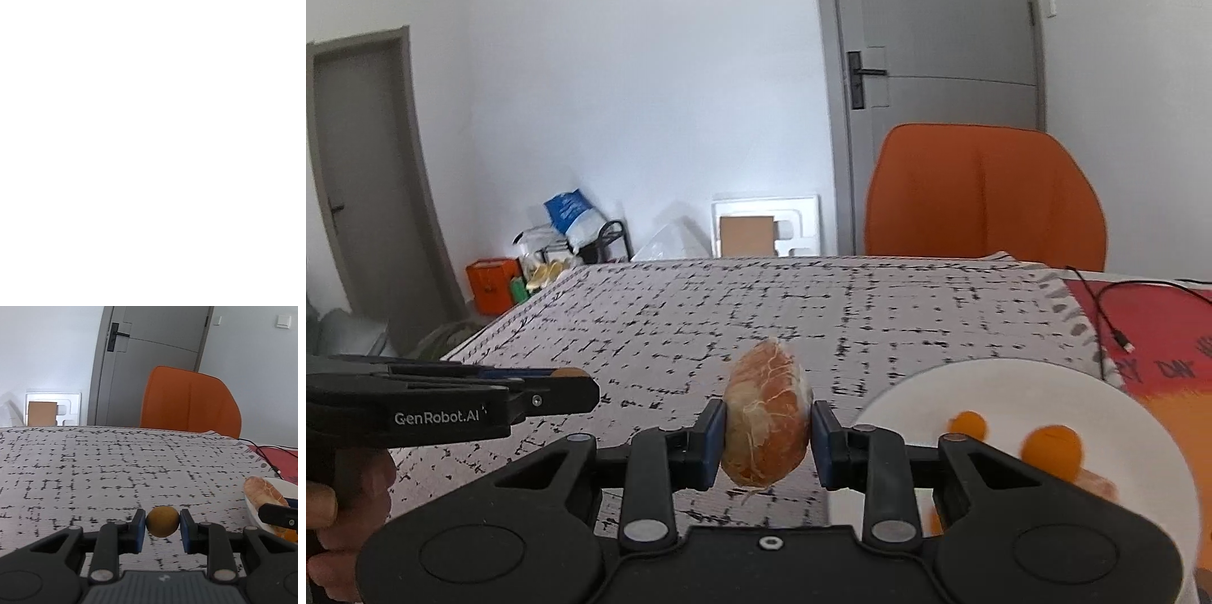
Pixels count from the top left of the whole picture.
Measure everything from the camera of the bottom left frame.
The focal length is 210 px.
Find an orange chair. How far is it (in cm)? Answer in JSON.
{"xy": [191, 402], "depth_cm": 83.9}
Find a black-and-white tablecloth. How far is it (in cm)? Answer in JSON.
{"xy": [81, 474], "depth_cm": 30.6}
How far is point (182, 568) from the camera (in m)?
0.207
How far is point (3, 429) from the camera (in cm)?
37.6
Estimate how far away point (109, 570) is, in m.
0.062
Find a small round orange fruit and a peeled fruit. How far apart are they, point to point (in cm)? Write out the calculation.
Small round orange fruit: at (162, 521), depth ≈ 13.2 cm
Peeled fruit: at (261, 490), depth ≈ 19.5 cm
Difference across the image ≈ 10.0 cm
Depth difference = 19.5 - 13.2 = 6.3 cm
Straight-line distance = sqrt(difference across the image^2 + depth difference^2) = sqrt(10.0^2 + 6.3^2) = 11.8 cm
